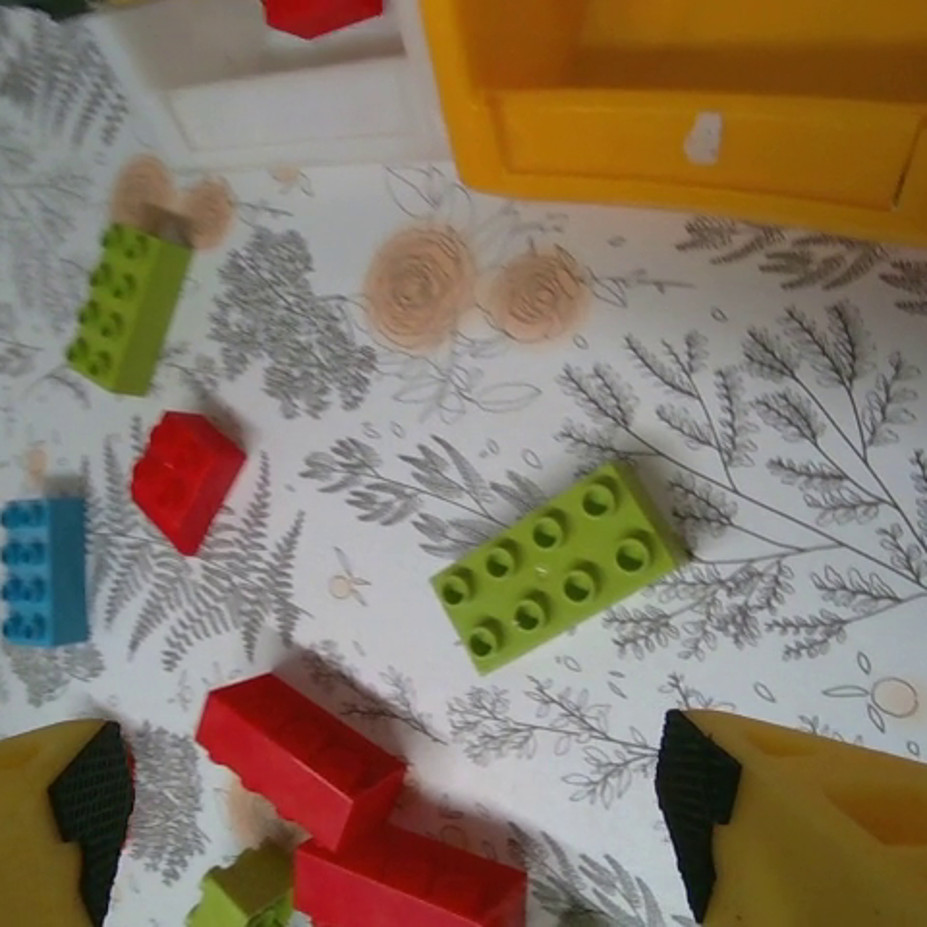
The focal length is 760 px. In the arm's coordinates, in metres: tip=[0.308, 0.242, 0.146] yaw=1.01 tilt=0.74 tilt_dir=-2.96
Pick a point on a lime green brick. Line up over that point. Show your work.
Lime green brick: pixel (595, 545)
Spot straight below the gripper: (646, 622)
Gap right in the image ≈ -0.007 m
Gap up in the image ≈ 0.022 m
Image right, in the arm's axes = (cos(yaw), sin(yaw)) = (cos(1.01), sin(1.01)) = (0.532, 0.847)
Image up, in the arm's axes = (-sin(yaw), cos(yaw)) = (-0.847, 0.532)
Move = gap right · image right + gap up · image up = -0.007 · (0.532, 0.847) + 0.022 · (-0.847, 0.532) = (-0.022, 0.006) m
Target = tip + move = (0.308, 0.242) + (-0.022, 0.006) = (0.286, 0.248) m
Length of the move = √((-0.022)² + 0.006²) = 0.023 m
Lined up already (within 0.02 m)? 0.023 ≥ 0.02, so no
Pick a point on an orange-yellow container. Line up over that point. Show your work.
Orange-yellow container: pixel (835, 116)
Spot straight below the gripper: (646, 622)
Gap right in the image ≈ 0.053 m
Gap up in the image ≈ 0.106 m
Image right, in the arm's axes = (cos(yaw), sin(yaw)) = (cos(1.01), sin(1.01)) = (0.532, 0.847)
Image up, in the arm's axes = (-sin(yaw), cos(yaw)) = (-0.847, 0.532)
Move = gap right · image right + gap up · image up = 0.053 · (0.532, 0.847) + 0.106 · (-0.847, 0.532) = (-0.062, 0.101) m
Target = tip + move = (0.308, 0.242) + (-0.062, 0.101) = (0.246, 0.343) m
Length of the move = √((-0.062)² + 0.101²) = 0.119 m
Lined up already (within 0.02 m)? 0.119 ≥ 0.02, so no
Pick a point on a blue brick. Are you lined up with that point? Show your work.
Blue brick: pixel (45, 530)
Spot straight below the gripper: (646, 622)
Gap right in the image ≈ -0.241 m
Gap up in the image ≈ 0.028 m
Image right, in the arm's axes = (cos(yaw), sin(yaw)) = (cos(1.01), sin(1.01)) = (0.532, 0.847)
Image up, in the arm's axes = (-sin(yaw), cos(yaw)) = (-0.847, 0.532)
Move = gap right · image right + gap up · image up = -0.241 · (0.532, 0.847) + 0.028 · (-0.847, 0.532) = (-0.152, -0.189) m
Target = tip + move = (0.308, 0.242) + (-0.152, -0.189) = (0.156, 0.053) m
Length of the move = √((-0.152)² + (-0.189)²) = 0.243 m
Lined up (within 0.02 m)? 0.243 ≥ 0.02, so no
